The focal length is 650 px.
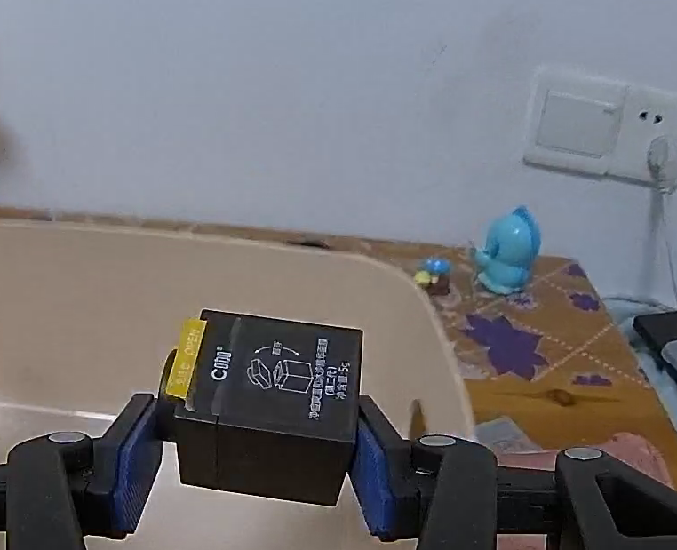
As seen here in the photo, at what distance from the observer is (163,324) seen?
0.33m

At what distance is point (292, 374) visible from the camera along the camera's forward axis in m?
0.13

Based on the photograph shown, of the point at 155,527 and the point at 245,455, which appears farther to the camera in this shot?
the point at 155,527

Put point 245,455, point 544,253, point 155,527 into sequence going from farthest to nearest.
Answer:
point 544,253, point 155,527, point 245,455

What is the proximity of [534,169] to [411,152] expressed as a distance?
0.375 ft

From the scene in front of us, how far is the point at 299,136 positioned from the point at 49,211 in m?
0.24

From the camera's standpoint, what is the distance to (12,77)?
1.688ft

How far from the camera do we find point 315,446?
0.12 meters

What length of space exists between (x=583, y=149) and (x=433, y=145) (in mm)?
140

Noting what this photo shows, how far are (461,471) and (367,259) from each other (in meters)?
0.22

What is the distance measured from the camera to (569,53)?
0.53 m

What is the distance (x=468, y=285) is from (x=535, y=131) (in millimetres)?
150

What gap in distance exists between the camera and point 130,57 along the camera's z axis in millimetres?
514

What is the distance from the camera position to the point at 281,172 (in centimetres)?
57.3

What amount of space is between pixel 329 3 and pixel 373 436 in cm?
45.3

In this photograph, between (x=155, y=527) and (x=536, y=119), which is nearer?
(x=155, y=527)

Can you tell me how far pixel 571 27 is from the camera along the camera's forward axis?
51.5 cm

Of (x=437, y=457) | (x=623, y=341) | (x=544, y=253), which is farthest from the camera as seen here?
(x=544, y=253)

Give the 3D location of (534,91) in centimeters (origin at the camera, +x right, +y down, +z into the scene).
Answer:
(17.1, -15.5, 54.1)

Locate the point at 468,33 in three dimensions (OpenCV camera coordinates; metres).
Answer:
(0.111, -0.196, 0.517)

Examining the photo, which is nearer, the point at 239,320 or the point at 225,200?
the point at 239,320

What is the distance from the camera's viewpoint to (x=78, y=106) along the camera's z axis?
533 mm

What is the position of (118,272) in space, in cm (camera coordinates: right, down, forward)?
(-10.8, -0.1, 31.6)
